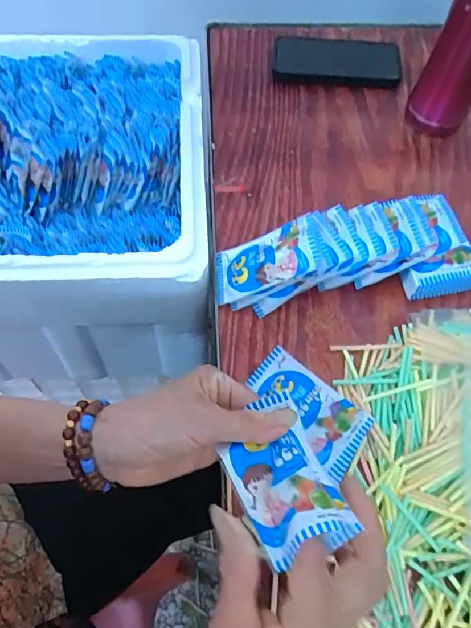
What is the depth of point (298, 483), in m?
0.260
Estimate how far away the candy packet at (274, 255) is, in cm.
43.4
